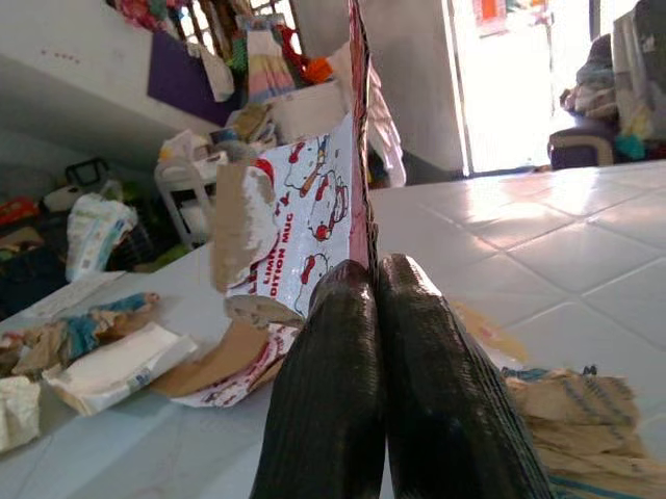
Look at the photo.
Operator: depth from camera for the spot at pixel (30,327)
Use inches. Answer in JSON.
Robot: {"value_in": 19.3}
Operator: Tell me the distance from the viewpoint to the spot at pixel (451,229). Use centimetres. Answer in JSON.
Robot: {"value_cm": 55.6}
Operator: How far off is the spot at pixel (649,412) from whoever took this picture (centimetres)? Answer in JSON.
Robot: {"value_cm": 22.4}
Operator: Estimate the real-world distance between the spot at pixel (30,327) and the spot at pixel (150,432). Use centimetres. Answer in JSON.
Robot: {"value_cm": 27.8}
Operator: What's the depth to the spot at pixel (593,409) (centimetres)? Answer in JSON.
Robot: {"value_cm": 19.6}
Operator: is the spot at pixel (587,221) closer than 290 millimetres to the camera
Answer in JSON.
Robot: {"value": false}
